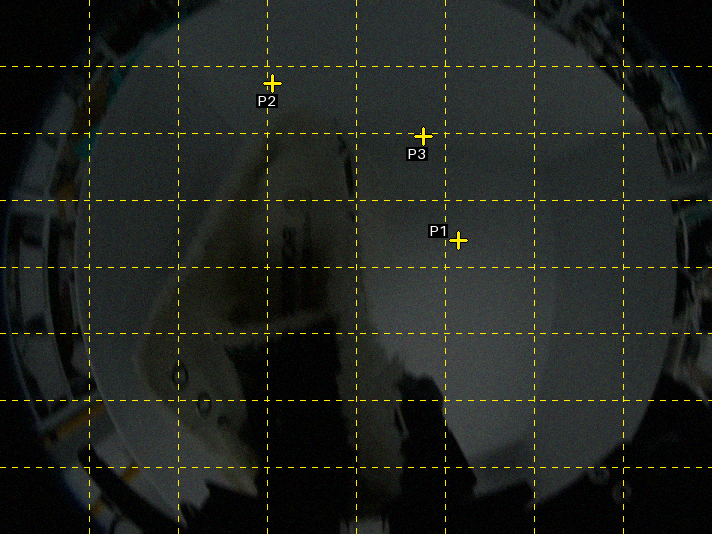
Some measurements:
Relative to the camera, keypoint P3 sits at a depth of 16 cm.
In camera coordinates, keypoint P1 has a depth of 17 cm.
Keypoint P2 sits 9 cm from the camera.
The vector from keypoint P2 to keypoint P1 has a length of 17 cm.
